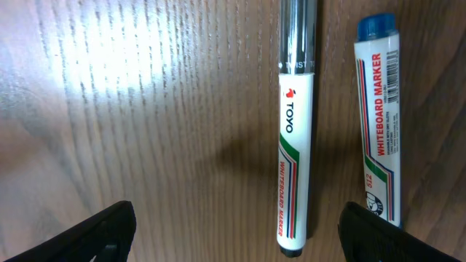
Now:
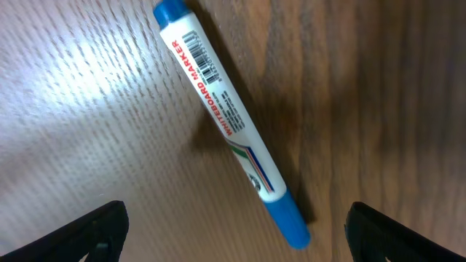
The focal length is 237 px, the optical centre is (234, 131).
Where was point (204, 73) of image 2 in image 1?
[389, 91]
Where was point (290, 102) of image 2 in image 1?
[432, 140]
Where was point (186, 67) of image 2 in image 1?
[373, 81]
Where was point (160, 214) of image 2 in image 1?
[254, 212]
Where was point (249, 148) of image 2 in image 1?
[392, 173]
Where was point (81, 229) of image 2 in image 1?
on the gripper
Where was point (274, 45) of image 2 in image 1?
[444, 83]
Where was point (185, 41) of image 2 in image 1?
[387, 58]
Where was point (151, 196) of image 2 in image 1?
[254, 192]
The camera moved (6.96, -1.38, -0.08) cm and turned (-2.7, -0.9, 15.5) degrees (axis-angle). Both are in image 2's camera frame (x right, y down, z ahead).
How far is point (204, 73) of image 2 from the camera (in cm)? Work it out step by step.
In image 1: (389, 91)
Lens distortion: small
Corrected for the turn = (389, 91) rotated by (2.7, 0.9, -15.5) degrees = (378, 37)
Shift in x = 378 - 204 = 174 px
Pixels from centre = 378 - 234 = 144 px
Depth = (focal length × move right - pixels from centre × move ahead) / shift = (237 × 6.96 - 144 × (-0.08)) / 174 = (1649.52 - (-11.52)) / 174 = 1661.04 / 174 = 9.5 cm
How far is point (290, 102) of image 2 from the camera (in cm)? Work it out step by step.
In image 1: (432, 140)
Lens distortion: small
Corrected for the turn = (432, 140) rotated by (2.7, 0.9, -15.5) degrees = (433, 74)
Shift in x = 433 - 290 = 143 px
Pixels from centre = 433 - 234 = 199 px
Depth = (focal length × move right - pixels from centre × move ahead) / shift = (237 × 6.96 - 199 × (-0.08)) / 143 = (1649.52 - (-15.92)) / 143 = 1665.44 / 143 = 11.6 cm
